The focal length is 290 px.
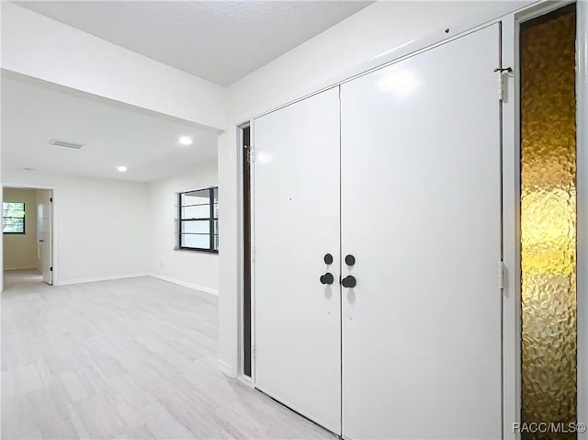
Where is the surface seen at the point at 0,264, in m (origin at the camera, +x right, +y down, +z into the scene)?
(-5.59, 0.84, 5.45)

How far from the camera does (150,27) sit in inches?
67.6

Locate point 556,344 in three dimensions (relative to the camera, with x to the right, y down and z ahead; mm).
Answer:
(1022, 483, 1113)

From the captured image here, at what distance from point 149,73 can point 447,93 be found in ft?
6.35

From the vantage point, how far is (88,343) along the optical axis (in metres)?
3.14

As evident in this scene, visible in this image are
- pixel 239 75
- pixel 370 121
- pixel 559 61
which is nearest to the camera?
pixel 559 61

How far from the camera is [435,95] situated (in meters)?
1.31

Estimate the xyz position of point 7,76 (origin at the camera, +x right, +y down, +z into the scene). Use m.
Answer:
(-1.53, -0.77, 1.53)

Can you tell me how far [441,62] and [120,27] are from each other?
5.93 feet

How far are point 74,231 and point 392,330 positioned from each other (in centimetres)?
740

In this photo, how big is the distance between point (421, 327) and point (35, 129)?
14.7 feet

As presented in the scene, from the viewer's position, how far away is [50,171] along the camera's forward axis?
6.02 meters

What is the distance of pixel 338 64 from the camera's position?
67.1 inches

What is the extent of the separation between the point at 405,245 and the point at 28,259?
1161 cm

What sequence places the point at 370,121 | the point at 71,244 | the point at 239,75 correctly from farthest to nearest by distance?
the point at 71,244 → the point at 239,75 → the point at 370,121

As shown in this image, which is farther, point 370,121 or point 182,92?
point 182,92

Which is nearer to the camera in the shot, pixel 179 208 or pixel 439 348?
pixel 439 348

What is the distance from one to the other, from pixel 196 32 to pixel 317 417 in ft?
8.23

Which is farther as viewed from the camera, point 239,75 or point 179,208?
point 179,208

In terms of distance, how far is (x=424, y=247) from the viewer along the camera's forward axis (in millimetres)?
1342

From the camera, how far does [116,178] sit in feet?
22.7

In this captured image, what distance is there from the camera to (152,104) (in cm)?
203

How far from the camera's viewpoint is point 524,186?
1.16 metres
